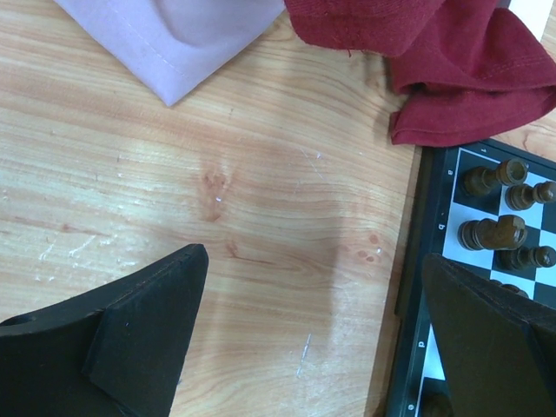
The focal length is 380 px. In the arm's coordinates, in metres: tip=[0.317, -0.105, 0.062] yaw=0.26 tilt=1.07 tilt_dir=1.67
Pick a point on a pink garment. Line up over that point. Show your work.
Pink garment: pixel (174, 38)
Spot straight below the gripper: (287, 263)
Gap right in the image ~ -0.062 m
Gap up in the image ~ 0.098 m
Image right, in the arm's axes = (cos(yaw), sin(yaw)) = (cos(0.26), sin(0.26)) = (0.966, 0.257)
Image up, in the arm's axes = (-sin(yaw), cos(yaw)) = (-0.257, 0.966)
Move = gap right * image right + gap up * image up = -0.062 * (0.966, 0.257) + 0.098 * (-0.257, 0.966) = (-0.085, 0.079) m
Target = tip + move = (0.317, -0.105) + (-0.085, 0.079) = (0.232, -0.026) m
Length of the move = sqrt((-0.085)**2 + 0.079**2) = 0.116 m
Lined up already (within 0.02 m)? 0.116 >= 0.02, so no
